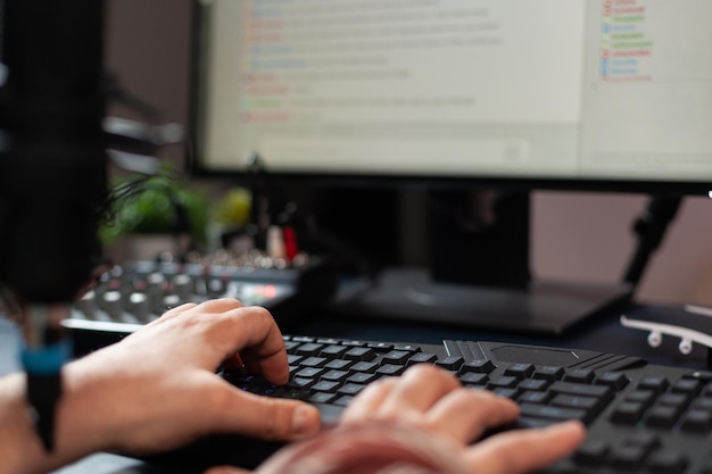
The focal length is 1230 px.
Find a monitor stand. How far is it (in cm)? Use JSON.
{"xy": [482, 276], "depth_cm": 110.5}
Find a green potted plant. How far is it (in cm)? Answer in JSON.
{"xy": [154, 216], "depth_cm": 122.6}
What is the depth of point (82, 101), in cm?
56.3
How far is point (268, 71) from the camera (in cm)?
109.3
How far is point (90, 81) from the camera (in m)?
0.565
